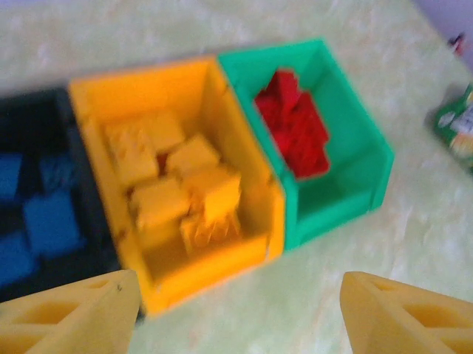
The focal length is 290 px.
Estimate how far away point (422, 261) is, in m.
0.321
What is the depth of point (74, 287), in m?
0.076
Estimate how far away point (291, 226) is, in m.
0.240
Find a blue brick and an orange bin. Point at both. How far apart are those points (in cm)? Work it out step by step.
Blue brick: pixel (49, 217), depth ~ 21.8 cm
Orange bin: pixel (191, 88), depth ~ 26.6 cm
Gap across the image ~ 15.0 cm
Depth gap = 26.6 - 21.8 = 4.8 cm
Straight-line distance = sqrt(gap across the image**2 + depth gap**2) = sqrt(15.0**2 + 4.8**2) = 15.7 cm
